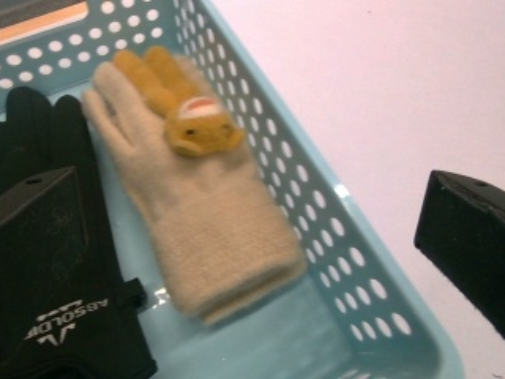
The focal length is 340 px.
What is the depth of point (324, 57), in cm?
29.2
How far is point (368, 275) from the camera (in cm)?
14.5
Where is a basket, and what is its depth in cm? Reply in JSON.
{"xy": [347, 327], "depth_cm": 18.3}
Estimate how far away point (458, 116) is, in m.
0.265
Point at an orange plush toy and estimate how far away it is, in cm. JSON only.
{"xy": [202, 131], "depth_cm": 18.2}
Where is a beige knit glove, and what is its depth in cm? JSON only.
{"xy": [224, 243], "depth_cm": 17.4}
